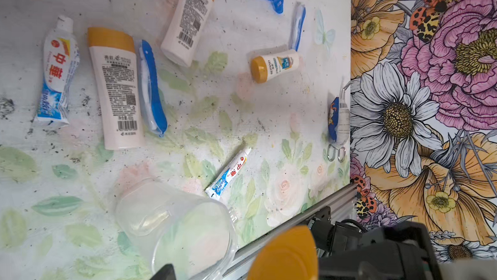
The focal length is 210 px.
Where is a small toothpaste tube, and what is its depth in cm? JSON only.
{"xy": [61, 49], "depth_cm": 20.6}
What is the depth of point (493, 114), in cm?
52.3
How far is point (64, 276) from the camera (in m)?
0.225
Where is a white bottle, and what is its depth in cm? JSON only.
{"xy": [179, 44], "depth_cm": 27.0}
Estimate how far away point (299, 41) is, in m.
0.469
